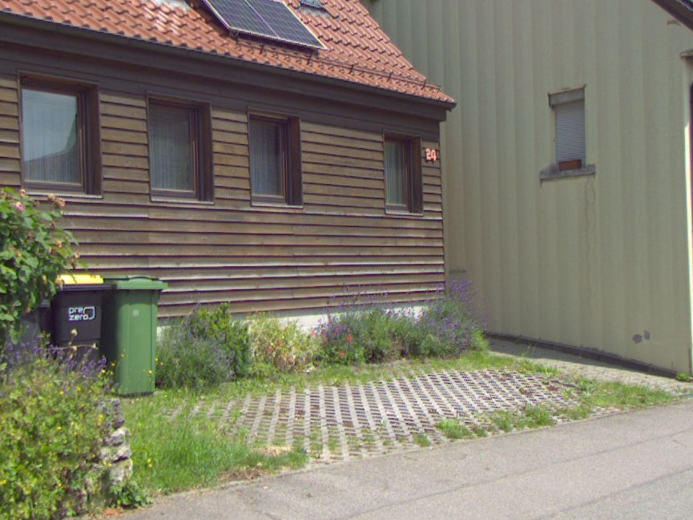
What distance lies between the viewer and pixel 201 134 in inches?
345

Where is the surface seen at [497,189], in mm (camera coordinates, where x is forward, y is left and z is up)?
(13578, -2382, 1093)

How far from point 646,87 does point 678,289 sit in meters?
2.72

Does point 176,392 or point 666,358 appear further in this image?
point 666,358

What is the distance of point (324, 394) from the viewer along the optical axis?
315 inches

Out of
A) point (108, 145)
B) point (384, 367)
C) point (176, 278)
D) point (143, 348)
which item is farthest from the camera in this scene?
point (384, 367)

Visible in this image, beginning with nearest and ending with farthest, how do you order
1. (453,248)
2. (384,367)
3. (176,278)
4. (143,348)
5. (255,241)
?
1. (143,348)
2. (176,278)
3. (255,241)
4. (384,367)
5. (453,248)

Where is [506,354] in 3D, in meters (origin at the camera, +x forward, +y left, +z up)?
(11.74, -2.20, -1.29)

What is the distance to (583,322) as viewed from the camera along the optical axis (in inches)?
498

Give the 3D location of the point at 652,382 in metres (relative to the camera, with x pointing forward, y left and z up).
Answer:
(10.64, -3.74, -1.49)

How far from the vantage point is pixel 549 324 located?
42.7 ft

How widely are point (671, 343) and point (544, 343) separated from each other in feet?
6.00

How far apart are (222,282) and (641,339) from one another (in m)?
6.45

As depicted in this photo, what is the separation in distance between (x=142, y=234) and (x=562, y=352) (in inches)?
278

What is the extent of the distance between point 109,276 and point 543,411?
14.4ft

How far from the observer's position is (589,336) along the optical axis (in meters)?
12.6

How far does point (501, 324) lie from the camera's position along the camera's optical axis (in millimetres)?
13582

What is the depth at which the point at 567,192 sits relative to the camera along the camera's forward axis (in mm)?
12755

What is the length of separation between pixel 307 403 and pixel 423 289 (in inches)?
174

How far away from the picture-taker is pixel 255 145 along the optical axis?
996 cm

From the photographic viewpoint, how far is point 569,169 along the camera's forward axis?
1274 cm

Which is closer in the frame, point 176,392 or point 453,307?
point 176,392

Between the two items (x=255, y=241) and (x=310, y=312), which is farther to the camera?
(x=310, y=312)
